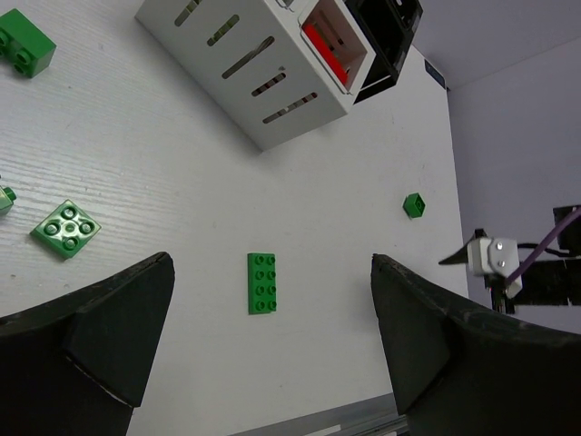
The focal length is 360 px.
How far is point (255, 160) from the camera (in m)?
0.419
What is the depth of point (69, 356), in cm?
7.8
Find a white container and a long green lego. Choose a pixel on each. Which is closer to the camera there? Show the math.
White container: at (247, 49), depth ≈ 32.1 cm
Long green lego: at (260, 262), depth ≈ 38.5 cm
Comparison: 32.1 < 38.5
Closer to the camera: white container
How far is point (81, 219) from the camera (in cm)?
26.6
